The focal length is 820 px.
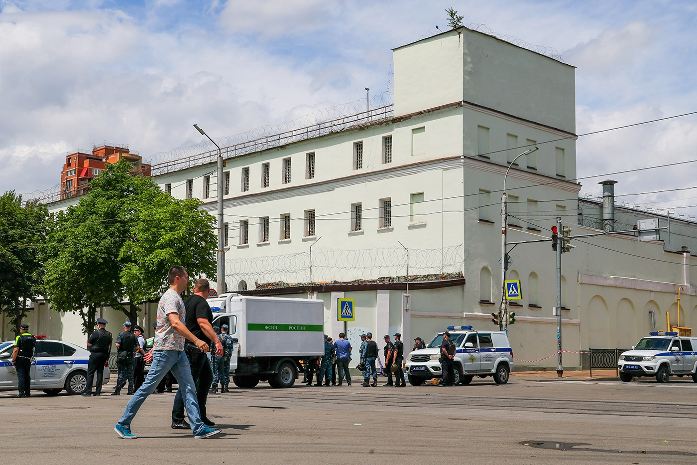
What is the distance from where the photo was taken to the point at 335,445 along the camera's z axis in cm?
931

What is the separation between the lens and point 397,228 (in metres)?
43.7

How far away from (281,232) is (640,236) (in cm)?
2375

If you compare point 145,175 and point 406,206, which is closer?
point 406,206

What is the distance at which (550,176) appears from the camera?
45.9 m

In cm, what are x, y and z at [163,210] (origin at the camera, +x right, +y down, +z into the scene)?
(-962, -114, 4250)

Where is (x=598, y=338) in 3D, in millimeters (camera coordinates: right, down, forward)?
(14325, 6056, 46875)

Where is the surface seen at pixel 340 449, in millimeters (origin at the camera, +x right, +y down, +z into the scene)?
(-90, 2385, 8977)

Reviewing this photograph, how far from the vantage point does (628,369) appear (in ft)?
103

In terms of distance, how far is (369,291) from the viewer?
3691cm

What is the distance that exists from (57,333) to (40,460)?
57987 millimetres

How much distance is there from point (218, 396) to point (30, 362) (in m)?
4.75

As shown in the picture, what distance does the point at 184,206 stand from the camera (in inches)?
1683

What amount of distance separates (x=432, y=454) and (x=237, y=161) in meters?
47.2

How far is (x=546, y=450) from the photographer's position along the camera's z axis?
9.24 meters

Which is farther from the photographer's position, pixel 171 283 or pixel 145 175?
pixel 145 175

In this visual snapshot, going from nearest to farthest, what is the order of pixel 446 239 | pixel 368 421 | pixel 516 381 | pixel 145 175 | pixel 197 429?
1. pixel 197 429
2. pixel 368 421
3. pixel 516 381
4. pixel 446 239
5. pixel 145 175

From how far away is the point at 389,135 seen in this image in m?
45.3

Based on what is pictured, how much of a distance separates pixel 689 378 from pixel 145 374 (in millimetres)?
25168

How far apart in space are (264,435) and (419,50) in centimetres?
3714

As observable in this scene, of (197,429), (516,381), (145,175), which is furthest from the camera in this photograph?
(145,175)

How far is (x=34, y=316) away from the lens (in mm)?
64250

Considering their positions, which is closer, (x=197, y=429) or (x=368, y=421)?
(x=197, y=429)
